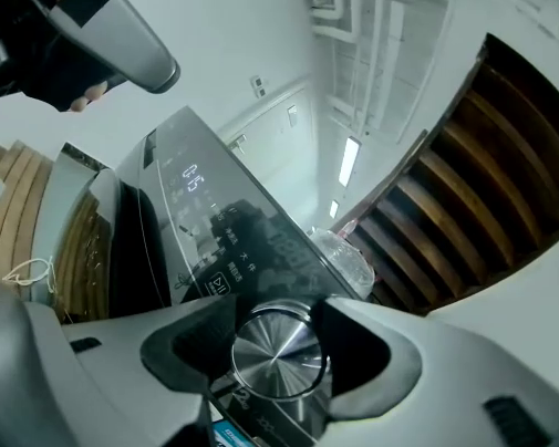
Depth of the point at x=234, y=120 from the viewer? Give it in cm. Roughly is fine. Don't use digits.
One hundred thirty-nine centimetres.
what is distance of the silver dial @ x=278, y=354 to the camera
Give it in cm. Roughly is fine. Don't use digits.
Eight centimetres.
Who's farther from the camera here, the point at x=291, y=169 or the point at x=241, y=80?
The point at x=291, y=169.
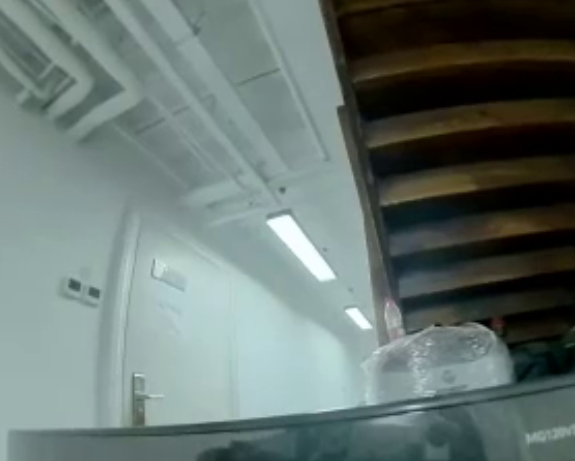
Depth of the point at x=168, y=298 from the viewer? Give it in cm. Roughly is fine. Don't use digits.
One hundred ninety-seven centimetres.
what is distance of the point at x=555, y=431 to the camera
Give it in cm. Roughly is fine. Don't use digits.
Six centimetres.
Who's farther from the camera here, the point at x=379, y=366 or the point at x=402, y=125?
The point at x=402, y=125.
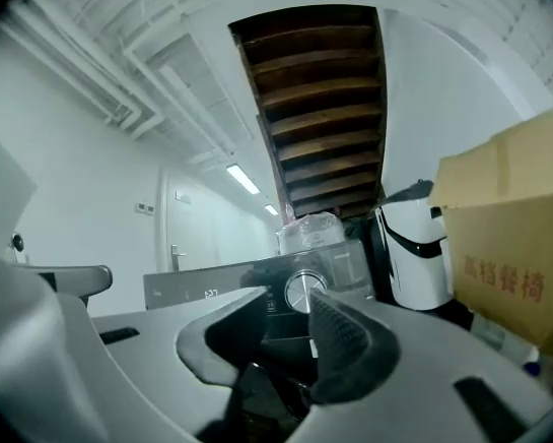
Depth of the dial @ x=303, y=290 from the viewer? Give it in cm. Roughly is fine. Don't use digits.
Twenty-one centimetres.
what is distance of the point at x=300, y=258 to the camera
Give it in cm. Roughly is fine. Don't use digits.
Twenty-four centimetres.
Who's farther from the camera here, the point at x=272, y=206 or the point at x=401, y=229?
The point at x=272, y=206.
